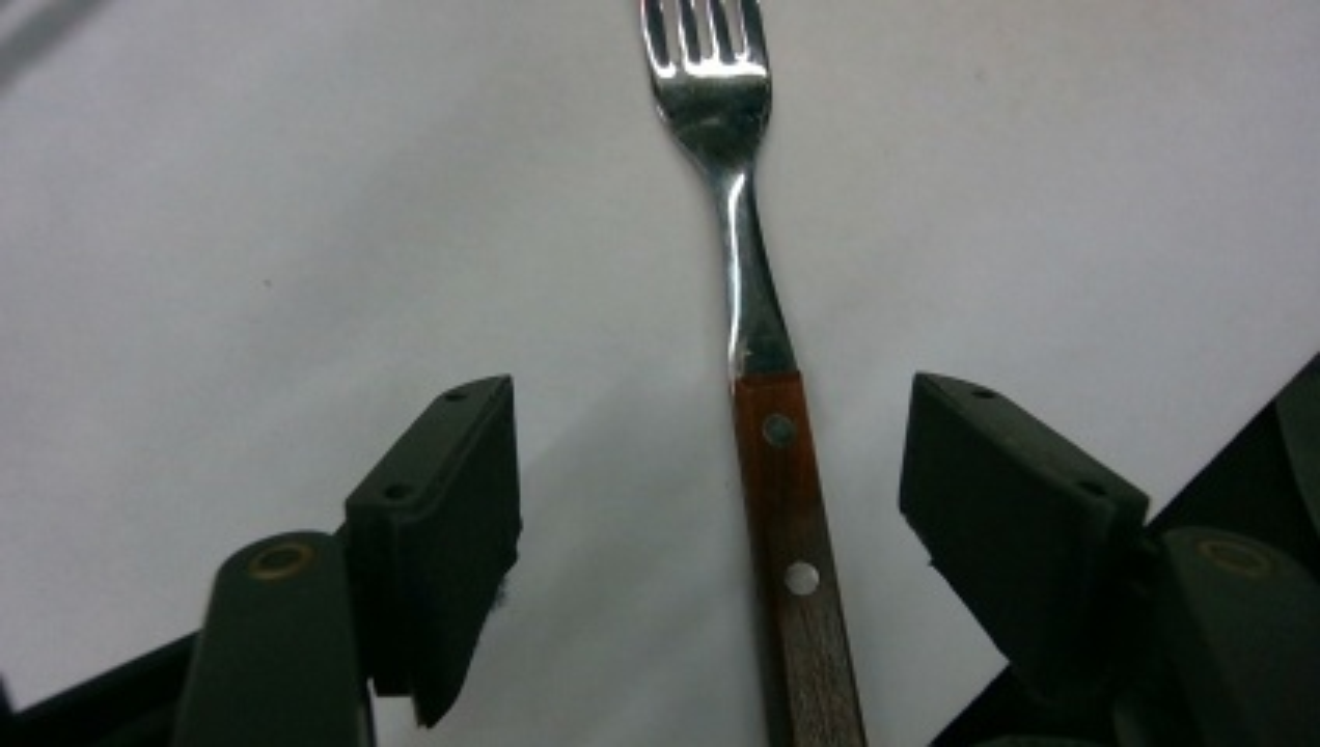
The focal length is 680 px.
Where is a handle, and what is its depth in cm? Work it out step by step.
Location: (814, 708)
Edges: (756, 569), (830, 557)
Size in pixels = √((830 - 756)² + (569 - 557)²) = 75 px
Actual size ≈ 1.4 cm
Depth = focal length · actual size / size in pixels = 680 · 1.4 / 75 = 12.7 cm
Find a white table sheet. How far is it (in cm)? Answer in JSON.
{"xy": [356, 206], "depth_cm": 13.3}
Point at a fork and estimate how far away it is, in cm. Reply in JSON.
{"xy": [708, 76], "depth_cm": 13.6}
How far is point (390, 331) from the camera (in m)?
0.131
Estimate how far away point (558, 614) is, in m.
0.128
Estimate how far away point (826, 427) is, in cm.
13.3
